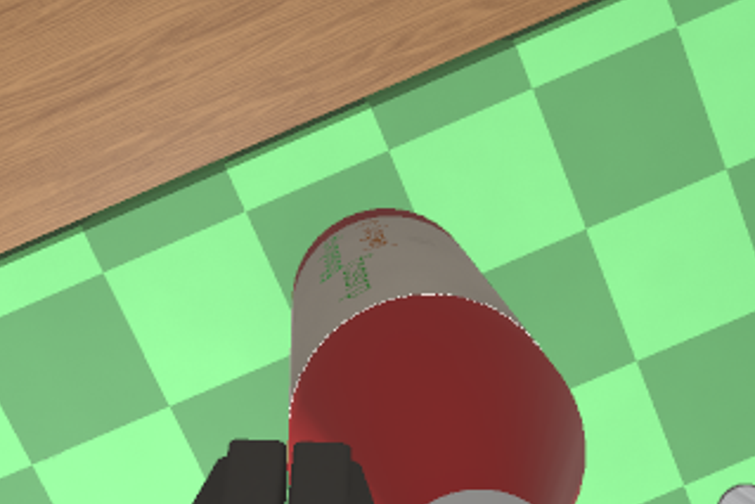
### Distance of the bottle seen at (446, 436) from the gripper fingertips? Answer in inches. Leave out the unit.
2.5

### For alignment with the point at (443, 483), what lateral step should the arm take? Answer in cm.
right: 2.1

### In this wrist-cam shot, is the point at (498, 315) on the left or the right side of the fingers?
right

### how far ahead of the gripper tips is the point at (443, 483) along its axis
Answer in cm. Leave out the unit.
3.4

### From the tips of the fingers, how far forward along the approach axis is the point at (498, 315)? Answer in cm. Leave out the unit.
8.5

